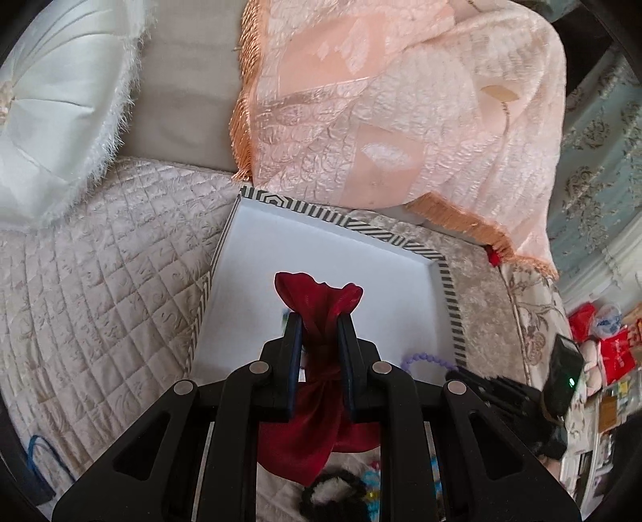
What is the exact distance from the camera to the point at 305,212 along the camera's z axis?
323 millimetres

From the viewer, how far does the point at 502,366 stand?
353 mm

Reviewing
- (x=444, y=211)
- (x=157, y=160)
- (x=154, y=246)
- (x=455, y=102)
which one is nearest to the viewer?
(x=154, y=246)

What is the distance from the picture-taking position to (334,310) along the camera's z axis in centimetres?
11.7

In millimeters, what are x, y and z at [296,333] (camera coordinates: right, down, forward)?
(-9, 29, 100)

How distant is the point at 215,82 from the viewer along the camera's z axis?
0.829 ft

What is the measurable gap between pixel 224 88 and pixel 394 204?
0.315 meters

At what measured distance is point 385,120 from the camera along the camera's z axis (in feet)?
0.960

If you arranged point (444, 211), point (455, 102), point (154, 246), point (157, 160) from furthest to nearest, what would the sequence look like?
point (444, 211), point (157, 160), point (455, 102), point (154, 246)

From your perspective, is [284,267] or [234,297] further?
[284,267]

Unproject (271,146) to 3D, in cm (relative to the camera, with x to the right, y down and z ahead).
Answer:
(-6.3, -15.9, 30.6)

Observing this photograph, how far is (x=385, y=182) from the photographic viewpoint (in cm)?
34.4

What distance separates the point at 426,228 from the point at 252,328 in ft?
1.287

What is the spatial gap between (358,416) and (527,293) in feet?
2.350

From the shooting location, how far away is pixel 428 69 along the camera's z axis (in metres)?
0.258

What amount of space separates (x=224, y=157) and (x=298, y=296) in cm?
32.0

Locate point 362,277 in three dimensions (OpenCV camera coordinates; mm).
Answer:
(60, 19, 329)

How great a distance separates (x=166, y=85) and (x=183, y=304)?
307mm

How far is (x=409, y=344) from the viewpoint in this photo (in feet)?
0.991

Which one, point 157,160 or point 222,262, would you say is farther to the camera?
point 157,160

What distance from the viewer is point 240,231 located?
29.0 centimetres

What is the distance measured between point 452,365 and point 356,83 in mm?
400
